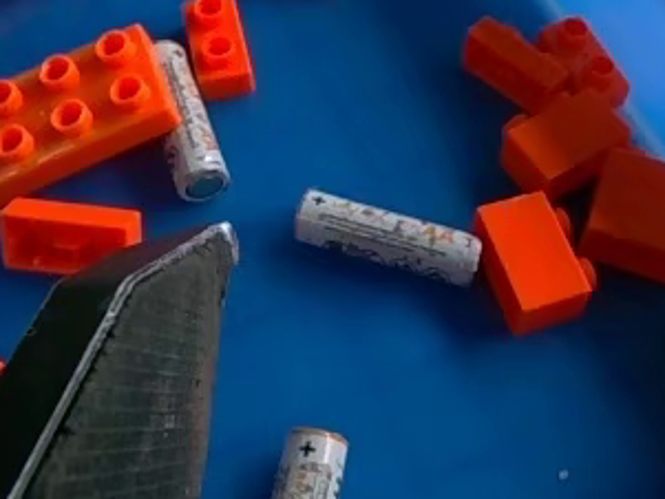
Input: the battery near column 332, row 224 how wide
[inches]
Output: 0.5 inches
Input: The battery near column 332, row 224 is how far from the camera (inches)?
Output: 8.3 inches
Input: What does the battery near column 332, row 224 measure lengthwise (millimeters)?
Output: 45 millimeters
